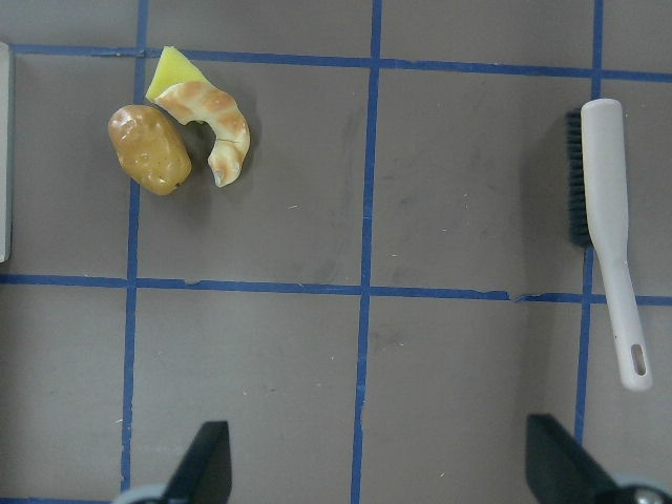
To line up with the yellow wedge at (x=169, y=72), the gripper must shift left.
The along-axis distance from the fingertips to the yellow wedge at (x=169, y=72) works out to 32.6 centimeters.
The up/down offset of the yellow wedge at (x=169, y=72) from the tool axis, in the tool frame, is 19.8 centimeters up.
